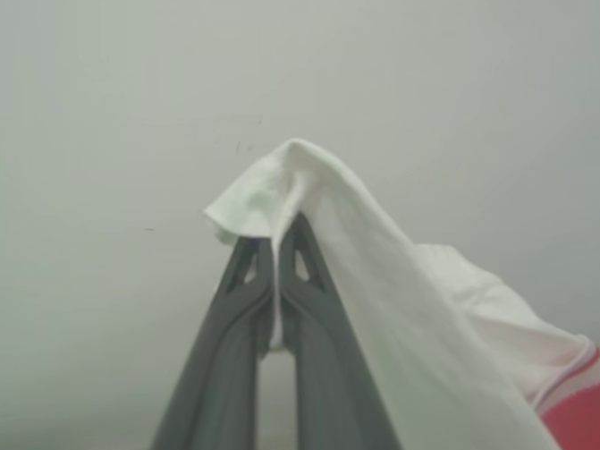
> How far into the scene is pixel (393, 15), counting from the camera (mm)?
452 millimetres
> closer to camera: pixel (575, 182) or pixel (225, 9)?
Pixel (225, 9)
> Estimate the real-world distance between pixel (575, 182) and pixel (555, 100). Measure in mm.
117 millimetres
